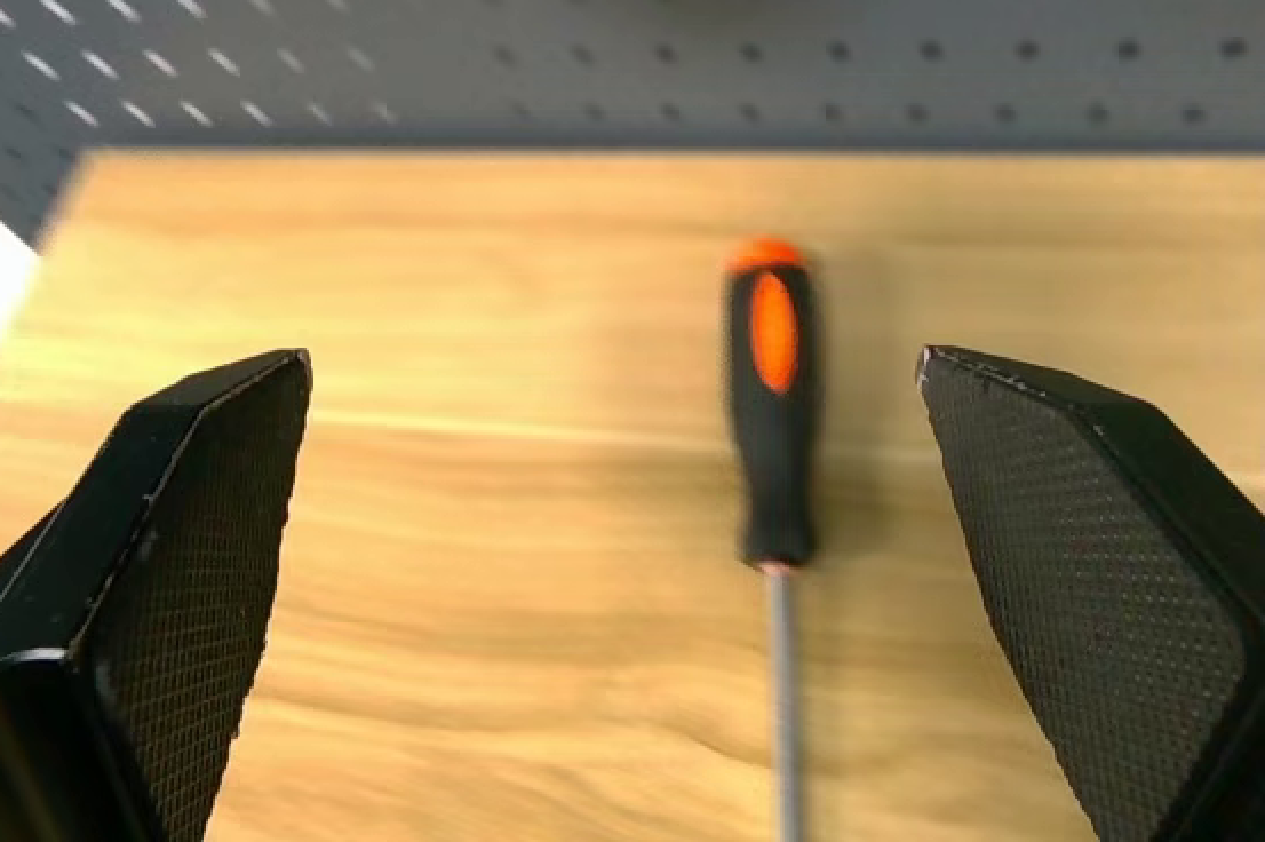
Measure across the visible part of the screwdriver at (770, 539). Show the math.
Real span: about 1.7 cm
Opposite edges: (742, 539), (815, 539)
Span in pixels = 815 - 742 = 73 px
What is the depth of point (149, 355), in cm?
29.1
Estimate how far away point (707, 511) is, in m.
0.229
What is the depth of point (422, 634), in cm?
22.6
